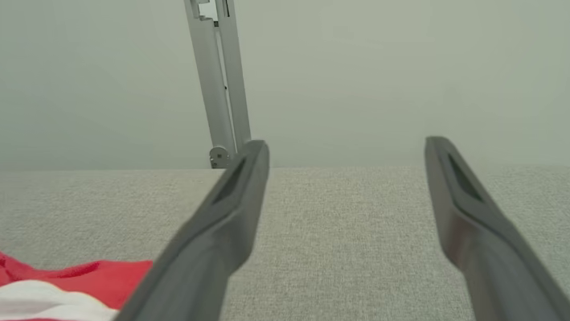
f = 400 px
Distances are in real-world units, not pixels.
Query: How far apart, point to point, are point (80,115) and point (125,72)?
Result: A straight line from point (80,115) to point (125,72) would be 13.0 cm long.
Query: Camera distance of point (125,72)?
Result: The estimated depth of point (125,72) from the camera is 69.6 cm.
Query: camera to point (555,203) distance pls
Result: Seen from the camera, point (555,203) lies at a depth of 32.8 cm.
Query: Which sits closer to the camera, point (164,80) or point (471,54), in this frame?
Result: Checking point (164,80) against point (471,54), the one with less depth is point (471,54).
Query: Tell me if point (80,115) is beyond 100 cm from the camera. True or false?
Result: False
